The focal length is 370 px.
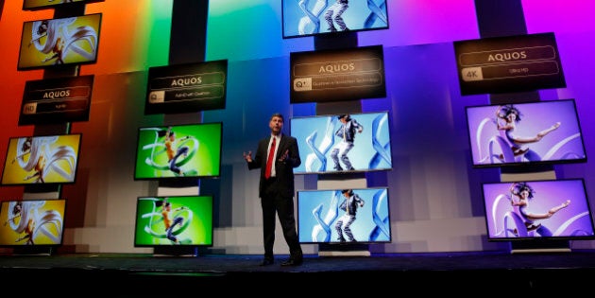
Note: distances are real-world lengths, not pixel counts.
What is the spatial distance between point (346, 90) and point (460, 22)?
6.85ft

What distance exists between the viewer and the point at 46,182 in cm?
510

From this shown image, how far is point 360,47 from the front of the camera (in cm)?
484

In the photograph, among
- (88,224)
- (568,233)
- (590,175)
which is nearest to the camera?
(568,233)

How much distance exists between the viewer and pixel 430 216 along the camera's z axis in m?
4.82

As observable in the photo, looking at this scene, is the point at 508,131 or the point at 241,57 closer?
the point at 508,131

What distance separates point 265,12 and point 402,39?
83.8 inches

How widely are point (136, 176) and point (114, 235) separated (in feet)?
4.07

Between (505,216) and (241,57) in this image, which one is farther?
(241,57)

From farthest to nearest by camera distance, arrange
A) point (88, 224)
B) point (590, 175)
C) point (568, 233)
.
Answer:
point (88, 224)
point (590, 175)
point (568, 233)

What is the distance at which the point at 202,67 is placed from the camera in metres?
5.09

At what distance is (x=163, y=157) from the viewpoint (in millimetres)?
4867

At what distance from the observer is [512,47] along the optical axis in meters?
4.50

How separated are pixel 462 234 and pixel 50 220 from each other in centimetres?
542

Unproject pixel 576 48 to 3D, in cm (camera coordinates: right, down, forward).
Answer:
(369, -132, 492)

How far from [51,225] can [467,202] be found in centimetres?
550

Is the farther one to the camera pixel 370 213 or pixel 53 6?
pixel 53 6

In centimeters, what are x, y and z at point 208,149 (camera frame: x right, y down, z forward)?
(-115, 0, 479)

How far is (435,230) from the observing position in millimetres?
4770

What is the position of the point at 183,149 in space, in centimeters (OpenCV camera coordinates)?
(-148, 1, 484)

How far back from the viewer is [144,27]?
241 inches

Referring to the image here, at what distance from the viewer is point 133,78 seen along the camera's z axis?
598cm

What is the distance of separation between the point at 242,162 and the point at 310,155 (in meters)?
1.29
